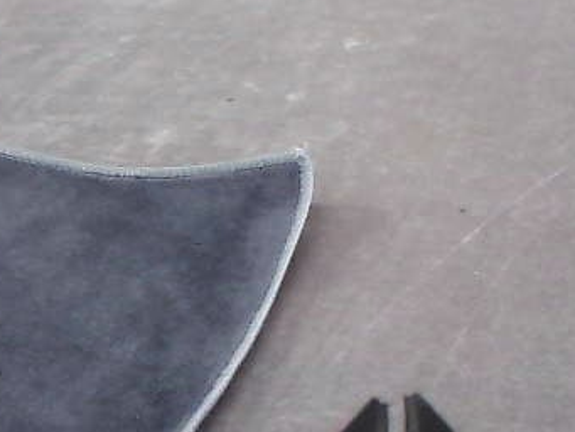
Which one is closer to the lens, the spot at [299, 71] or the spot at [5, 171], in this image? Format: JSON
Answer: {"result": "spot at [5, 171]"}
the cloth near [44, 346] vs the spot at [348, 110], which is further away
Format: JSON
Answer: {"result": "spot at [348, 110]"}
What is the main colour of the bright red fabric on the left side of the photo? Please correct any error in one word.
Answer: Grey
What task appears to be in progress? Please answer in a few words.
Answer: Possibly manipulating a cloth
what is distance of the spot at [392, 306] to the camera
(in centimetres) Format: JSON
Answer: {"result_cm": 30.9}
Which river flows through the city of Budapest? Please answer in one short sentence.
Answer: The Danube flows through Budapest.
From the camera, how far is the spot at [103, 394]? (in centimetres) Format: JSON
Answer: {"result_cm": 28.7}
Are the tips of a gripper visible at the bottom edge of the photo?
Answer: Yes, two dark gripper tips are visible at the bottom edge.
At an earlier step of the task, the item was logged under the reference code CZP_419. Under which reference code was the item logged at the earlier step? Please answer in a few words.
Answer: Reference code CZP_419
